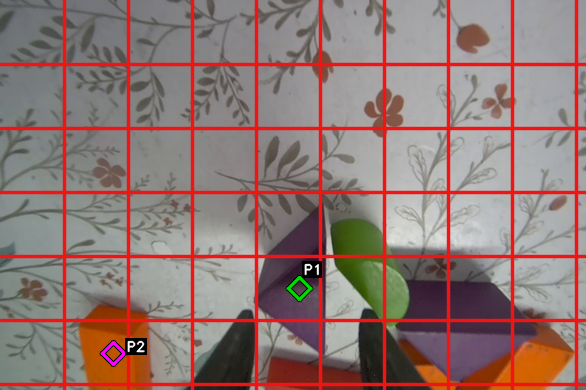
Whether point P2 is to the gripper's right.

No

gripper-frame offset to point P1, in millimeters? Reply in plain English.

5 millimetres left, 9 millimetres up and 7 millimetres forward from the fingertips.

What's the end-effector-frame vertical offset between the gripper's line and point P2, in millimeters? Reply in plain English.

You need 47 millimetres down.

